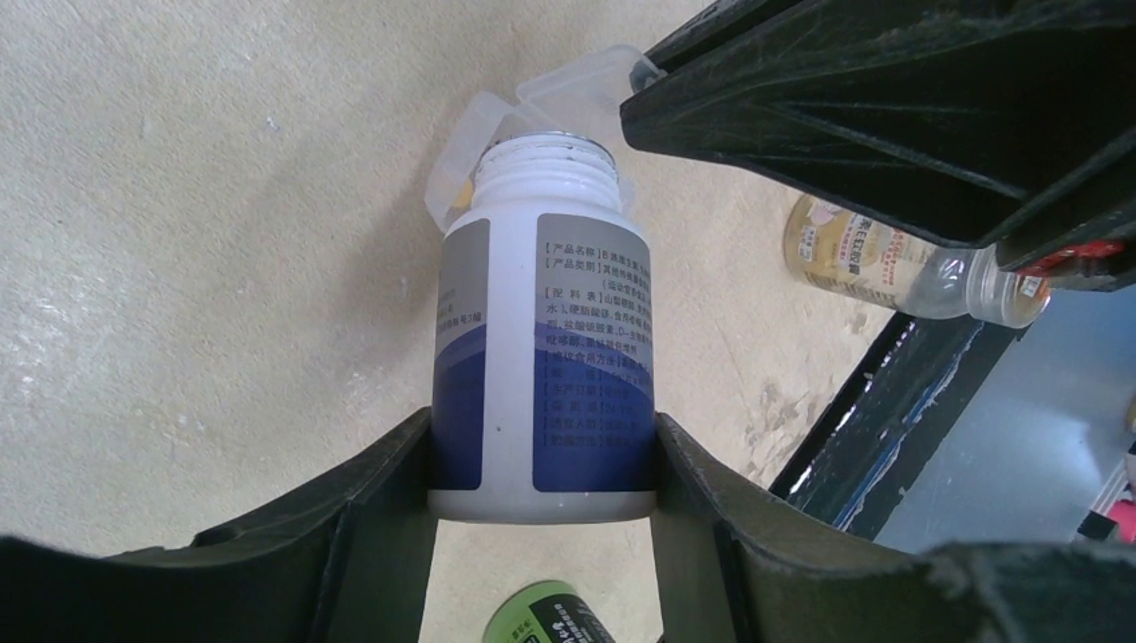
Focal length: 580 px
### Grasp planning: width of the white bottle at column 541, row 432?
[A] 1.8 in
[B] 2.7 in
[A] 1.8 in

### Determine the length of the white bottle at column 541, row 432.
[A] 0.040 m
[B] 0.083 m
[B] 0.083 m

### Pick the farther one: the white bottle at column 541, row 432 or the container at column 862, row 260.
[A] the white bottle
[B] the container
[B] the container

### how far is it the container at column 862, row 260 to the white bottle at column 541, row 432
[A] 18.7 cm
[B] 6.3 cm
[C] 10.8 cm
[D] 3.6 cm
[A] 18.7 cm

